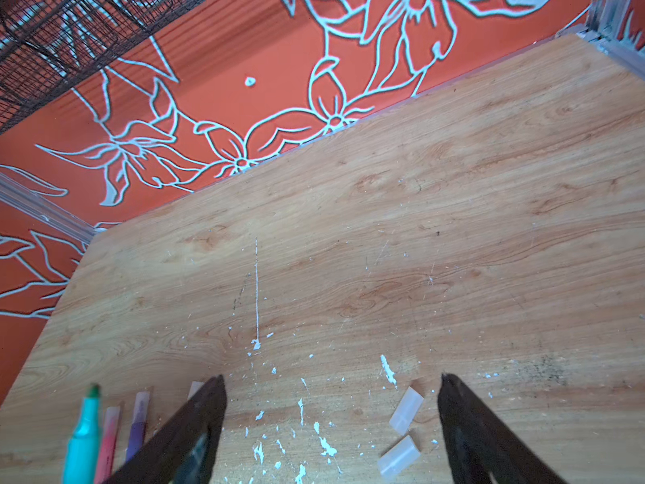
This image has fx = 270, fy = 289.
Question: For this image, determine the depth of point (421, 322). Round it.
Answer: around 11 in

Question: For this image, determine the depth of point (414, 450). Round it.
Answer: around 9 in

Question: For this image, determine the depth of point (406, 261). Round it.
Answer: around 13 in

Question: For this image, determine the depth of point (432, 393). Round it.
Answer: around 10 in

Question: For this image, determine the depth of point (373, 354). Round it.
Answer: around 12 in

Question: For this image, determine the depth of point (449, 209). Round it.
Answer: around 14 in

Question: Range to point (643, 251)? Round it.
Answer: around 9 in

